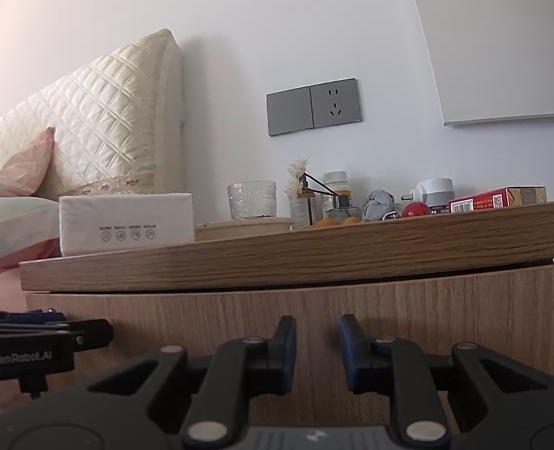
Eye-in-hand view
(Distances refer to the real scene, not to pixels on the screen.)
the point at [84, 424] to the point at [251, 142] straight line: 661 mm.
depth at the point at [278, 135]: 666 mm.
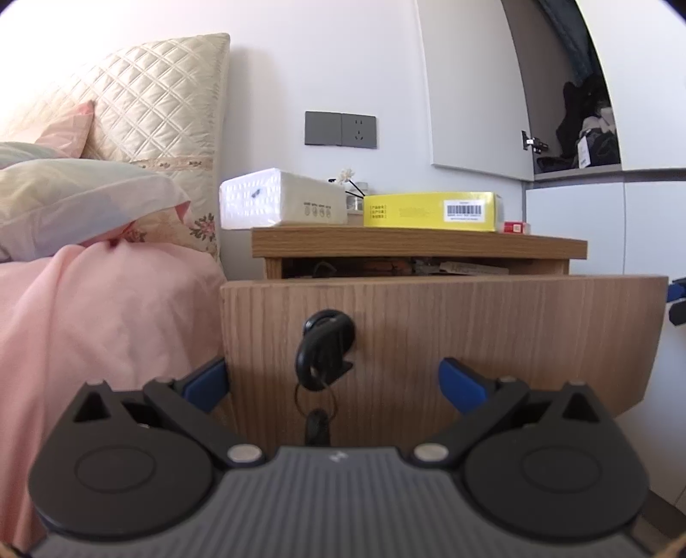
the point at [204, 293] to the point at [481, 212] straight line: 324 mm.
depth at the point at [125, 192]: 277 mm.
